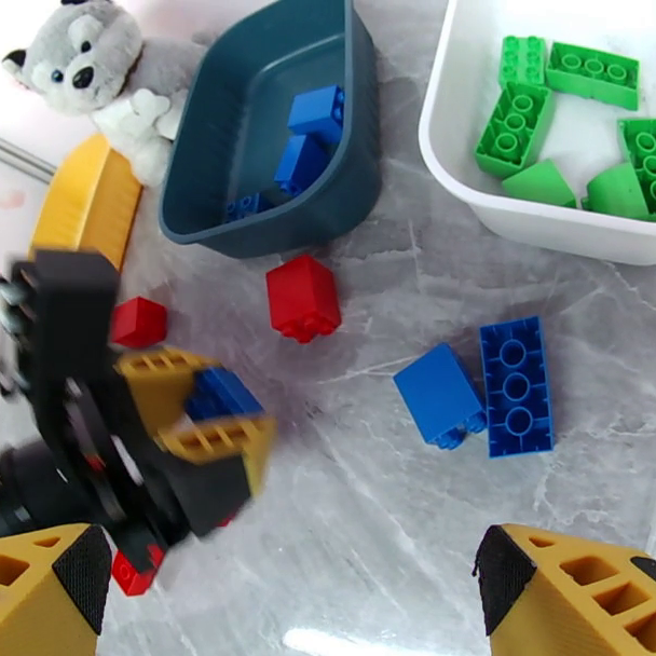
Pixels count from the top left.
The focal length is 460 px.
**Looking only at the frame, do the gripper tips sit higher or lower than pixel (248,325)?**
In the frame, the gripper tips appear lower than pixel (248,325).

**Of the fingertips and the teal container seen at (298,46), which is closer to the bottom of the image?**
The fingertips are nearer the bottom of the image than the teal container seen at (298,46).

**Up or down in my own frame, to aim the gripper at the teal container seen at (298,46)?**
It's up in the gripper's frame.

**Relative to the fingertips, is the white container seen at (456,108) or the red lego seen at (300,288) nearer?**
That's the red lego.

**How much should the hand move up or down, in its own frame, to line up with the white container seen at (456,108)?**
Shift 9.5 cm up.

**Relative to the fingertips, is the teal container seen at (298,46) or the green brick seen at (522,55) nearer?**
That's the green brick.

